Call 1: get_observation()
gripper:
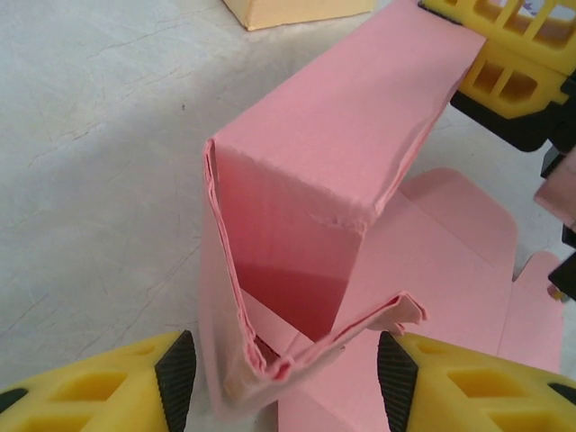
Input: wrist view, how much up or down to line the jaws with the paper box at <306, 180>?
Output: Up 4.9 centimeters.
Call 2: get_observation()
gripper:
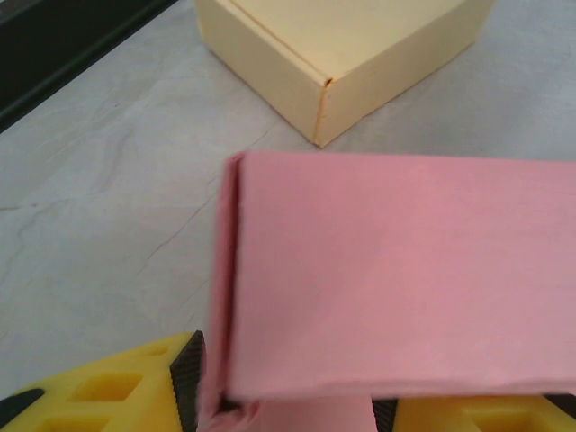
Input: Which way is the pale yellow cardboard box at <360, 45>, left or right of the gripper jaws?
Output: Right.
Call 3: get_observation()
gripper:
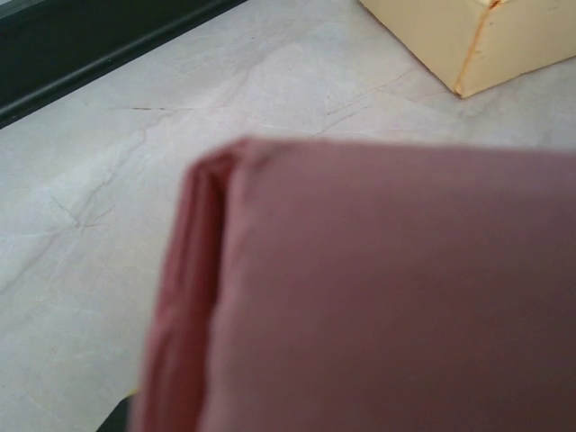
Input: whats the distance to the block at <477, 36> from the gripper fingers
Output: 13.8 centimeters.
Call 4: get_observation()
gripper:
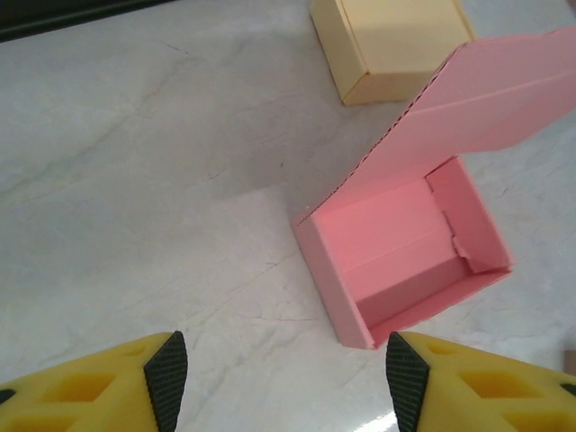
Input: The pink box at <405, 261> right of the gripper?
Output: Yep.
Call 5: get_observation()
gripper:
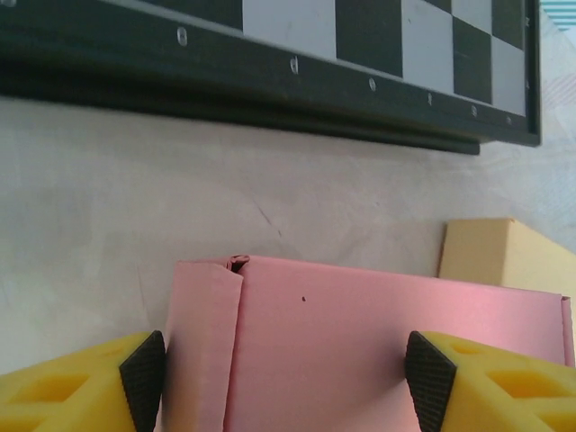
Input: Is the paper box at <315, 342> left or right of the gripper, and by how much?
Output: Right 0.7 centimeters.
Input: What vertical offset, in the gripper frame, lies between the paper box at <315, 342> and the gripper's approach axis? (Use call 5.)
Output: Up 0.8 centimeters.
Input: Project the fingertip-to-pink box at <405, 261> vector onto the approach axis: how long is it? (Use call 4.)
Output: 18.5 centimeters.
